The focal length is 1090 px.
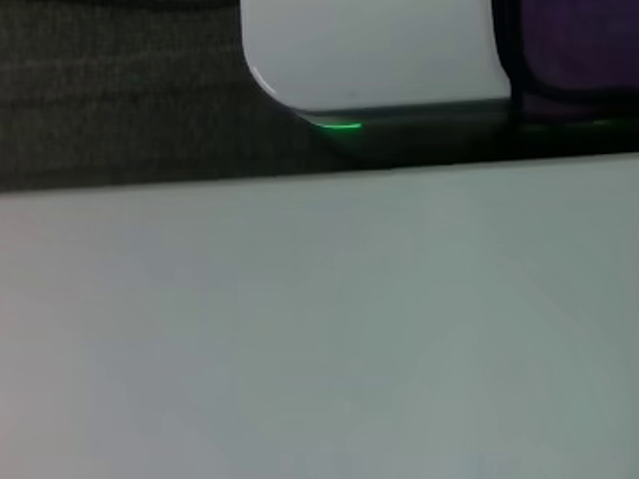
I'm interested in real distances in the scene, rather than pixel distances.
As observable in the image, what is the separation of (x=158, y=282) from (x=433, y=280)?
52mm

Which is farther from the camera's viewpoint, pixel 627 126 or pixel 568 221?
pixel 627 126

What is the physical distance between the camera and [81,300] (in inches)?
8.34

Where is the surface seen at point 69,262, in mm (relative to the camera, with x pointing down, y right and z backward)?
(5, -48, -213)

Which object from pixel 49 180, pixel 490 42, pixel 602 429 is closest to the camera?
pixel 602 429

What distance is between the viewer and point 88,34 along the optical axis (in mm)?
1099

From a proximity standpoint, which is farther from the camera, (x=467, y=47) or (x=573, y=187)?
(x=467, y=47)

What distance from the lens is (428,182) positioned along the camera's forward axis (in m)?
0.200

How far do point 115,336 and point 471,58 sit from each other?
55.3cm

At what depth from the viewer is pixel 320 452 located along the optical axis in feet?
0.659

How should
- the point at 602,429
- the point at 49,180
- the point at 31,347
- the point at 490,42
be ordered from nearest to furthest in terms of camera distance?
the point at 602,429 → the point at 31,347 → the point at 490,42 → the point at 49,180

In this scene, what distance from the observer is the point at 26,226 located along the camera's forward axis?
0.215 metres

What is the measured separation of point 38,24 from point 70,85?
68 mm

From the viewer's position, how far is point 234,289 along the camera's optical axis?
8.10 inches

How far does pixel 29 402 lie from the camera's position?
0.213 meters

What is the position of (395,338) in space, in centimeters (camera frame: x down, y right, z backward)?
(1.8, 1.4, -19.9)

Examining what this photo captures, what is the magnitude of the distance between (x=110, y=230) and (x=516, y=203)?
77mm

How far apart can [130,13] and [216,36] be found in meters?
0.089

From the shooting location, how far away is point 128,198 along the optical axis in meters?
0.211

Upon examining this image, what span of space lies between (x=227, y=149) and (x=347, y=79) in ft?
1.112

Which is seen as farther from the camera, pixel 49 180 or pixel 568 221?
pixel 49 180

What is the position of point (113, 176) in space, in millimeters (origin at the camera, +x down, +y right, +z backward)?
(-60, -199, -1088)

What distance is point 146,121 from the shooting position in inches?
42.70
